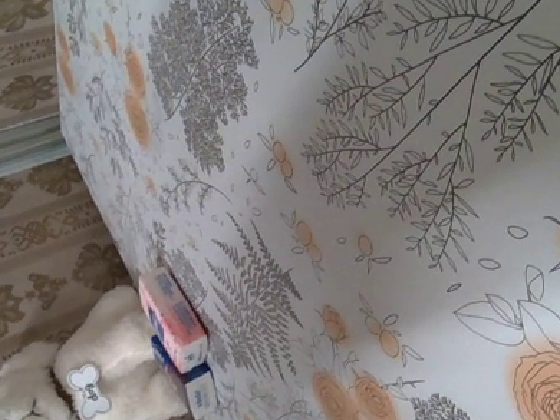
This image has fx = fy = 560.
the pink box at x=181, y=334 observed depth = 44.3 centimeters
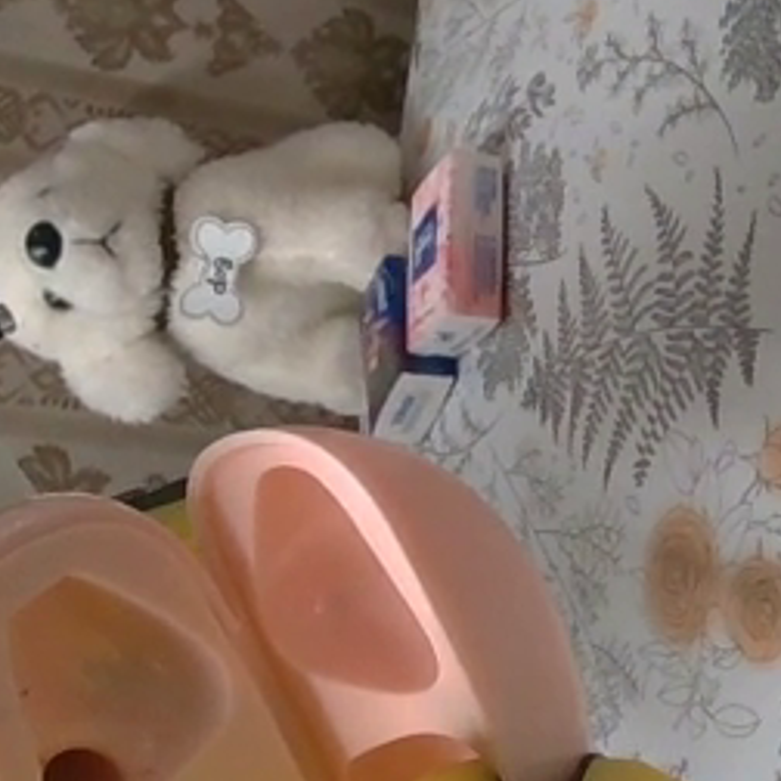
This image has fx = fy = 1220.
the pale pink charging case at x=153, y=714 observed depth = 9.3 centimeters
